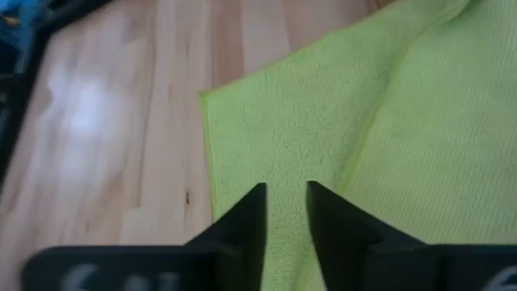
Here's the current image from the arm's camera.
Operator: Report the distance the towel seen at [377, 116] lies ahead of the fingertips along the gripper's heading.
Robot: 7.5 centimetres
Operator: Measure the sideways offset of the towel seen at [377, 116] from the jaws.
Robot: right: 6.8 centimetres
